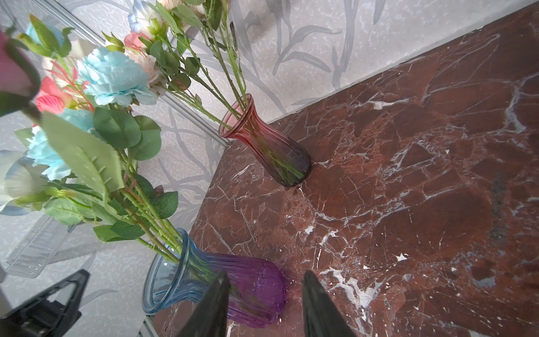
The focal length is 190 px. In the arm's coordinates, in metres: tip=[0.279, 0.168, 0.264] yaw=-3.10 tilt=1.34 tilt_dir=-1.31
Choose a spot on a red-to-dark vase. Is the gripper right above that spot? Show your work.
Red-to-dark vase: pixel (265, 146)
Spot straight below the gripper: (405, 330)
Gap right in the image: about -0.094 m
Gap up in the image: about 0.288 m
Image right, in the arm's axes = (cos(yaw), sin(yaw)) = (cos(-3.10), sin(-3.10)) = (-0.999, -0.042)
Image up, in the arm's axes = (-sin(yaw), cos(yaw)) = (0.042, -0.999)
Move = gap right * image right + gap up * image up = -0.094 * (-0.999, -0.042) + 0.288 * (0.042, -0.999) = (0.106, -0.284) m
New position = tip + move = (0.279, 0.168) + (0.106, -0.284) = (0.385, -0.116) m
Length of the move = sqrt(0.106^2 + (-0.284)^2) = 0.303 m
Lined up (within 0.02 m)? 0.303 >= 0.02, so no
